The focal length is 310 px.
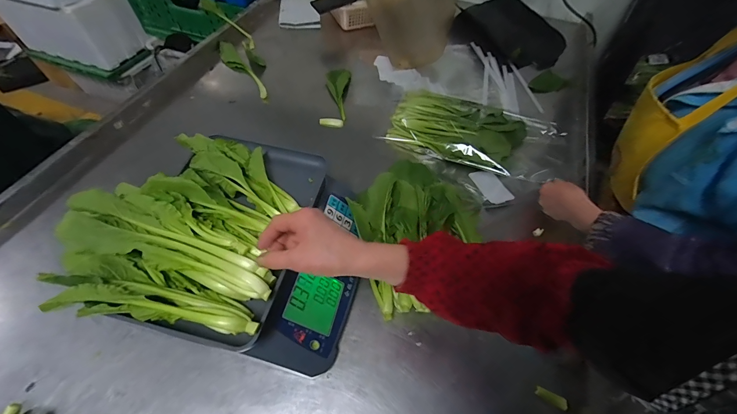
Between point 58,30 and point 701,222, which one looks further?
point 58,30

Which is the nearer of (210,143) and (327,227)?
(327,227)

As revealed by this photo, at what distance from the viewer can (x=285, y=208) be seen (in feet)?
1.619

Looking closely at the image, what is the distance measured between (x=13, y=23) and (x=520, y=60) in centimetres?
226.3

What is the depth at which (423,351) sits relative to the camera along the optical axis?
50.7cm

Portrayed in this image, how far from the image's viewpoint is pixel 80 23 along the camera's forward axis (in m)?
1.387

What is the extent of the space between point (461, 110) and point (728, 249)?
20.72 inches

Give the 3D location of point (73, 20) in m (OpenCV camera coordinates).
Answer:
(-1.288, -0.815, 1.370)

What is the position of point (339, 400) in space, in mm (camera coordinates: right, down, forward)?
(-43, 288, 466)

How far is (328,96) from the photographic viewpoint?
2.928 ft

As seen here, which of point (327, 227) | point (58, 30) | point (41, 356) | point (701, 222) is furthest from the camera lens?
point (58, 30)

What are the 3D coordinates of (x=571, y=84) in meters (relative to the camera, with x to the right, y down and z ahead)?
(0.580, -0.351, 0.897)

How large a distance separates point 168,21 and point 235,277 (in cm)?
136.4

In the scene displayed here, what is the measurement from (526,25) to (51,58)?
2193 mm

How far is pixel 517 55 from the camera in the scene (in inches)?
39.84

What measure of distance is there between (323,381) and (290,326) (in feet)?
0.354

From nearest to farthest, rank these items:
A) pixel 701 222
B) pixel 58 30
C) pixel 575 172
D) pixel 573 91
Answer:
1. pixel 701 222
2. pixel 575 172
3. pixel 573 91
4. pixel 58 30

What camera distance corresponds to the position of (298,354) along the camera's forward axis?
44.9 cm

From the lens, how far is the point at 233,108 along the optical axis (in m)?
0.827

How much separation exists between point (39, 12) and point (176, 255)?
1784mm

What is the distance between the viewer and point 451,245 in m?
0.352

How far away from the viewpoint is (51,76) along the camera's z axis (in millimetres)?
1874

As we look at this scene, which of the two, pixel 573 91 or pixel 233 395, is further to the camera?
pixel 573 91
